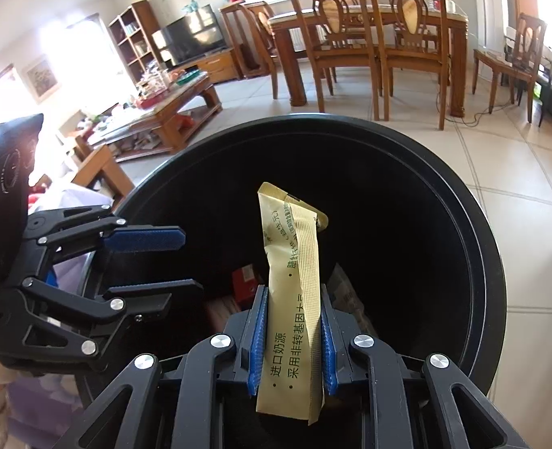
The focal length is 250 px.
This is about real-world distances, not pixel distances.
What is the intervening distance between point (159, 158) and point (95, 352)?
7.182 feet

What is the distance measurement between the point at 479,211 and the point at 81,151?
3.38 metres

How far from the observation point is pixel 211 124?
2.03m

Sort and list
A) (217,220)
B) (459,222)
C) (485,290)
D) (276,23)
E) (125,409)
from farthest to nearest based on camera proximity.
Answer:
(276,23), (217,220), (459,222), (485,290), (125,409)

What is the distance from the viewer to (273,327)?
0.11m

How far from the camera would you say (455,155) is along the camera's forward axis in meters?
1.06

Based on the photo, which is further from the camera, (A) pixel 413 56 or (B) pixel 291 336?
(A) pixel 413 56

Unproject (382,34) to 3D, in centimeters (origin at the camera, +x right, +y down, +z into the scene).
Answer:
(57.2, -107.2, 100.7)

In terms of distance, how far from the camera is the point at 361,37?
3.809 ft

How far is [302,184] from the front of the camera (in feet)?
0.79

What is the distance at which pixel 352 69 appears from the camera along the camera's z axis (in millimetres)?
2142

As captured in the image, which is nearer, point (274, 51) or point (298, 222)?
point (298, 222)

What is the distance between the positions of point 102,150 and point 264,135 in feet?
4.23

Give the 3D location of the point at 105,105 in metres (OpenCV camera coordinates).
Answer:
(-2.778, -1.956, 3.027)

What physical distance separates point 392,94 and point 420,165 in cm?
193.7

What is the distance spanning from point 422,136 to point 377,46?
0.61 m

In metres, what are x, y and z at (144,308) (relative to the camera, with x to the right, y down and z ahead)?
(-0.073, 0.045, 0.118)

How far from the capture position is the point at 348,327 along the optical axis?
0.09 m

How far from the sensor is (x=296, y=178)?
0.24 metres

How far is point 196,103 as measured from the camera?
2292mm

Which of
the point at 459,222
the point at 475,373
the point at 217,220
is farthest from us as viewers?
the point at 217,220

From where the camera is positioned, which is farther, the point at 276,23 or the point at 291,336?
the point at 276,23
